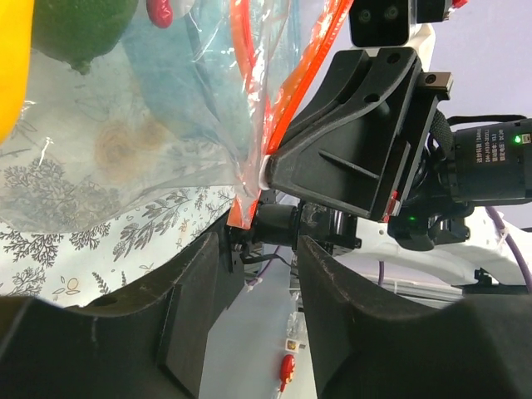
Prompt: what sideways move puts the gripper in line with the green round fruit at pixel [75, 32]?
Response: Left: 6.4 centimetres.

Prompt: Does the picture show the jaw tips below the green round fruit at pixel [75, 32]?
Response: Yep.

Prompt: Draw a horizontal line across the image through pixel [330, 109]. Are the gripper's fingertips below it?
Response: Yep.

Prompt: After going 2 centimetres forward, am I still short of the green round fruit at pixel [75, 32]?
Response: Yep.

